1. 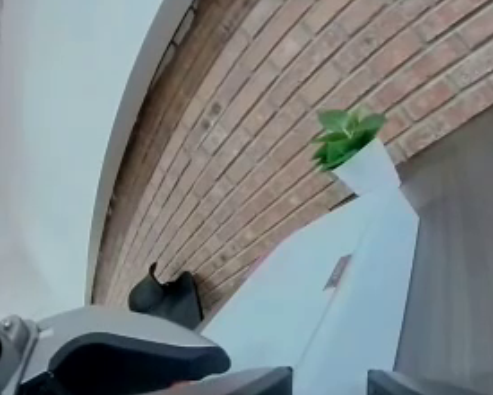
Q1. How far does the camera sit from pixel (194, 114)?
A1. 872 mm

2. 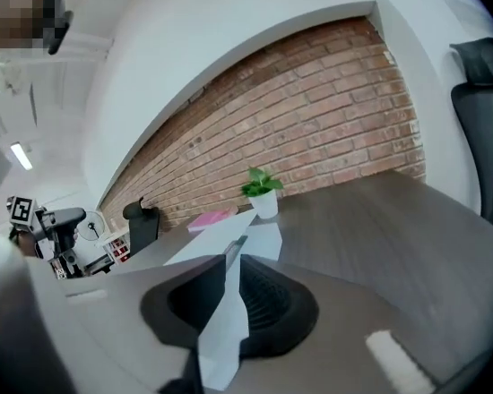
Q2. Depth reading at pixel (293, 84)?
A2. 441 mm

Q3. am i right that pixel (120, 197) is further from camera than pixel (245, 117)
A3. yes

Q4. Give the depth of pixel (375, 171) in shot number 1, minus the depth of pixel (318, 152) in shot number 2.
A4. -90 mm

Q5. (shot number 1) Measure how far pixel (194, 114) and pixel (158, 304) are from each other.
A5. 920 mm

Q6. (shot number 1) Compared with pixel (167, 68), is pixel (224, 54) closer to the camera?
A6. yes

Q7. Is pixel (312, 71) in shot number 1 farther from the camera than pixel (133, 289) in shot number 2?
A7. yes

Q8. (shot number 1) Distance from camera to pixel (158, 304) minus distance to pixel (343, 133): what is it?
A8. 867 mm

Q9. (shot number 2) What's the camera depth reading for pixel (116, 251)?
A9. 1258 mm

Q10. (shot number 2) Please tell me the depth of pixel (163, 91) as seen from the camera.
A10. 508 mm

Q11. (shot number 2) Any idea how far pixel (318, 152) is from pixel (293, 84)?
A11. 304 mm

